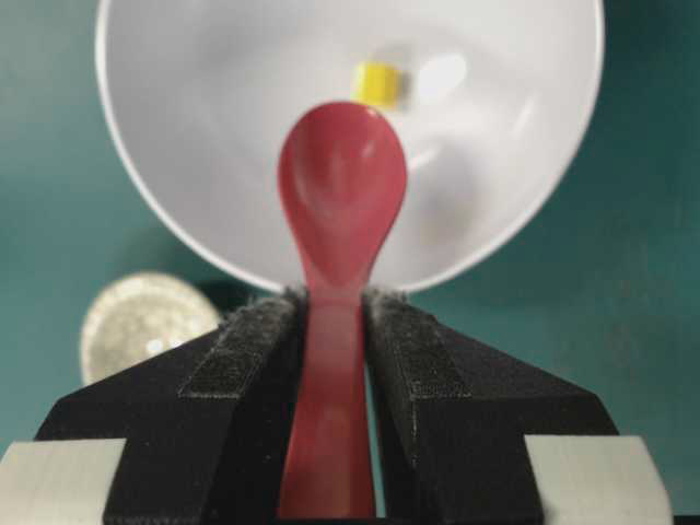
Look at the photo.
**Question:** Which sits in front relative to the camera, pixel [603, 90] or pixel [113, 240]?
**Answer:** Pixel [603, 90].

**Question:** How far does pixel [454, 261] lie from the point of view of this shot?
**Answer:** 22.2 centimeters.

**Question:** Which is farther from the spot the photo was taken from, pixel [574, 503] or pixel [594, 324]?
**Answer:** Pixel [594, 324].

**Question:** Need depth of pixel [415, 225] from the camera.
**Answer:** 24.6 centimeters.

**Question:** What's the distance between pixel [471, 81] and pixel [113, 240]?
**Answer:** 16.4 centimeters.

**Question:** From this vantage point, how far off is pixel [471, 81]?
**Answer:** 25.5 centimeters.

**Question:** How far apart, point to point, are pixel [574, 503] and pixel [603, 90]?
**Answer:** 22.9 centimeters.

**Question:** Find the distance between pixel [454, 261] and pixel [415, 225].
**Answer:** 2.9 centimeters.

